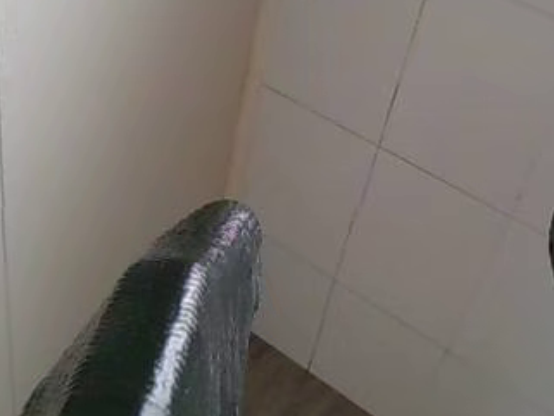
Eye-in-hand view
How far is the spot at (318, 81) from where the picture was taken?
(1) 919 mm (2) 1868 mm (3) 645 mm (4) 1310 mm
1
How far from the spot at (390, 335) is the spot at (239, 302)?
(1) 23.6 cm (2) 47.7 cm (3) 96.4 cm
3
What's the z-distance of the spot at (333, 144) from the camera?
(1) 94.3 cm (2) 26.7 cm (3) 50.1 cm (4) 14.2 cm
1
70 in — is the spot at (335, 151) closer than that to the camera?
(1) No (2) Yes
2
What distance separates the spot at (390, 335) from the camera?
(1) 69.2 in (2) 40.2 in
2
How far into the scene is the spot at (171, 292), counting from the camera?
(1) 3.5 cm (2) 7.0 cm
2
